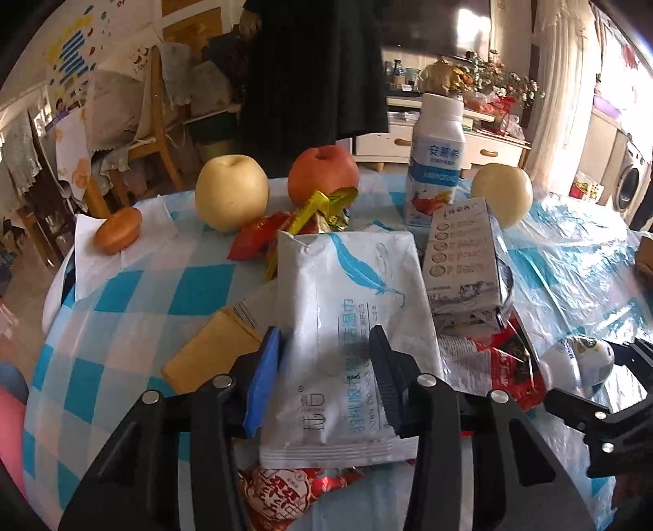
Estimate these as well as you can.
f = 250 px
(1) From the camera, how far is the point at column 528, row 170? (Unit: centimetres)
Solution: The depth is 116.7 cm.
(2) Does the gap between the lens and the point at column 189, row 180 exceed 300 cm?
Solution: Nope.
(3) Depth to the point at column 500, row 274, please. (Unit: centimetres)
Solution: Its depth is about 12.7 cm.
(4) Between the point at column 165, row 342 and the point at column 468, row 328, which is nearer the lens?
Solution: The point at column 468, row 328, by the look of it.
(5) So how far away from us is the point at column 401, row 393 in this picture? (Unit: centimetres)
Solution: Close to 7.0 cm.
